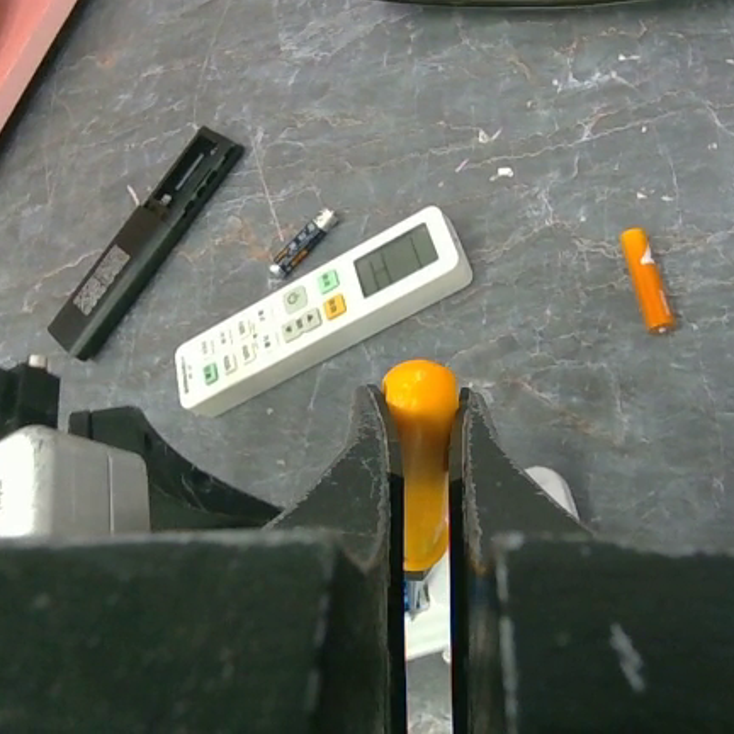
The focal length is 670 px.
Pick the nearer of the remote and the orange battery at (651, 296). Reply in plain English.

The orange battery is closest.

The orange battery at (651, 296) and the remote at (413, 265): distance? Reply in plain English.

My estimate is 10cm.

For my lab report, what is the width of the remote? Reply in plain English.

roughly 4cm

